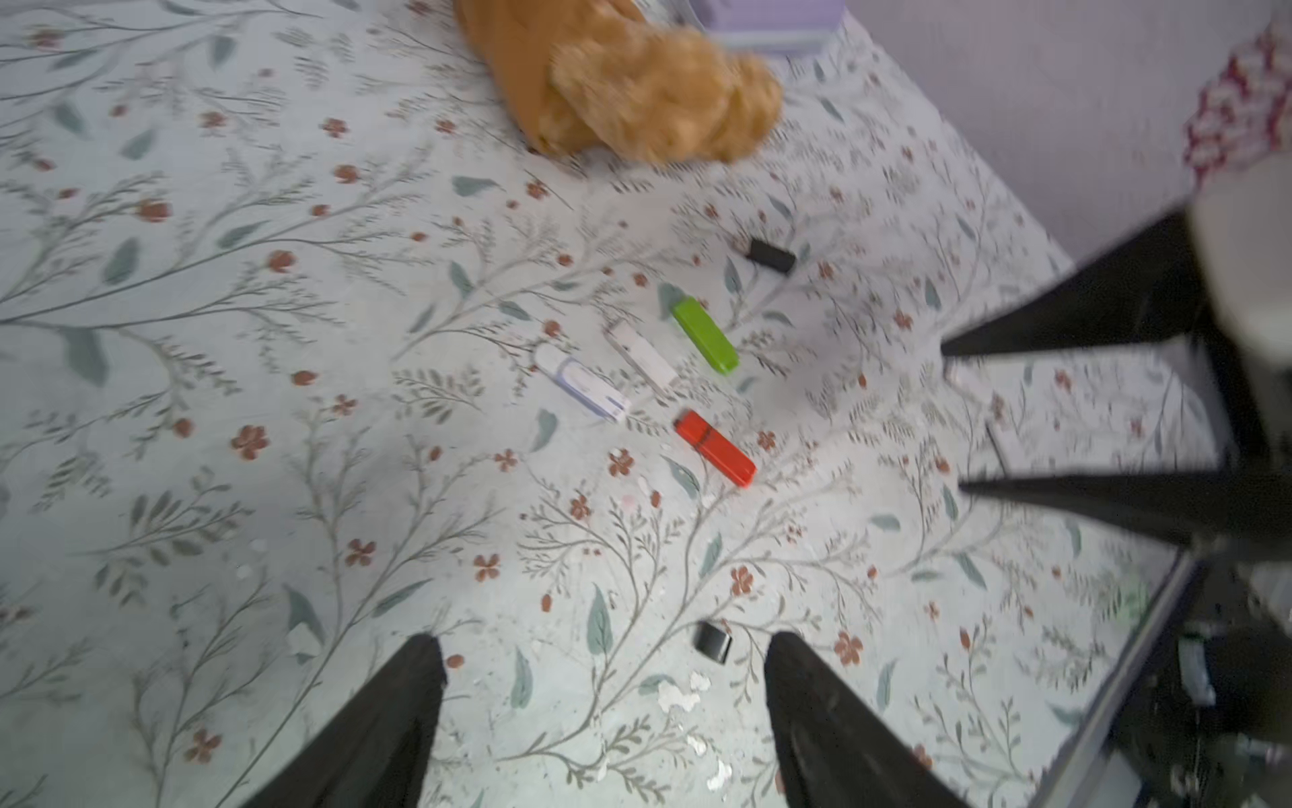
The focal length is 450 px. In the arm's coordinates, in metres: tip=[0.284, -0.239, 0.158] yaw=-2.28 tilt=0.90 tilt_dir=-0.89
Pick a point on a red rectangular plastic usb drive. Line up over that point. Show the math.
Red rectangular plastic usb drive: at (714, 448)
Going straight down, the gripper lands at: (547, 628)
Offset right in the picture ≈ 0.099 m
Offset up in the picture ≈ 0.095 m
Picture right, in the arm's axes = (cos(yaw), sin(yaw)) = (cos(-2.28), sin(-2.28)) = (-0.651, -0.759)
Picture up, in the arm's axes = (-sin(yaw), cos(yaw)) = (0.759, -0.651)
Move = offset right * picture right + offset up * picture up = 0.099 * (-0.651, -0.759) + 0.095 * (0.759, -0.651) = (0.008, -0.137) m
Goal = tip + move = (0.284, -0.239) + (0.008, -0.137) = (0.292, -0.376) m
Length of the move = sqrt(0.008^2 + (-0.137)^2) = 0.137 m
Already lined up (within 0.02 m)? 0.137 >= 0.02, so no
